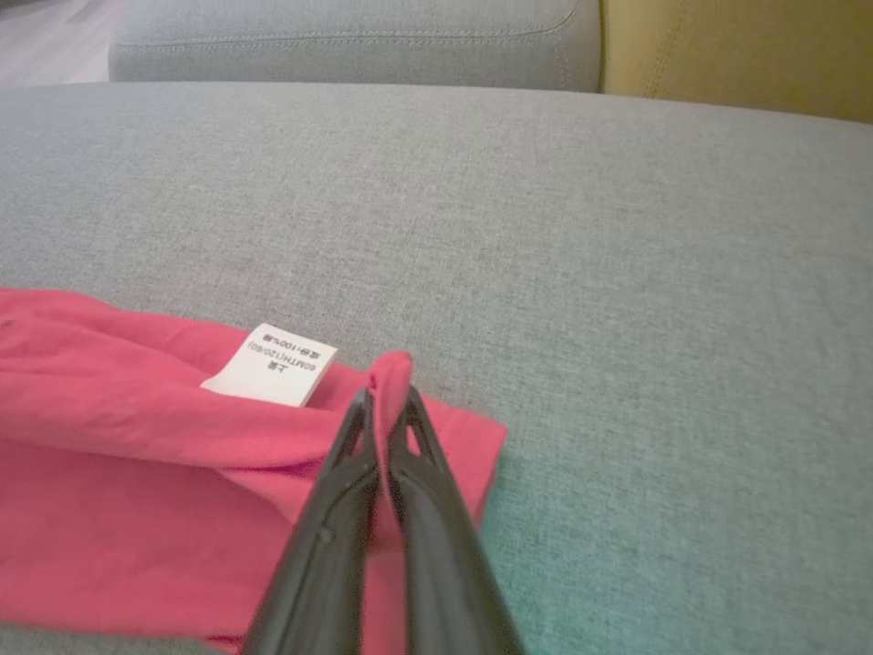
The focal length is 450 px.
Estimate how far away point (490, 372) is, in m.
0.167
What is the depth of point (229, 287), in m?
0.202
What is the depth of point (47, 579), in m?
0.140
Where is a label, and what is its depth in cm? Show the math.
Pixel: (272, 365)
Endpoints: (258, 399), (282, 329)
Apparent size = √((282 - 258)² + (399 - 329)²) = 74 px
Real size ≈ 2.2 cm
Distance from the camera = focal length × real size / apparent size = 450 × 2.2 / 74 = 13.4 cm
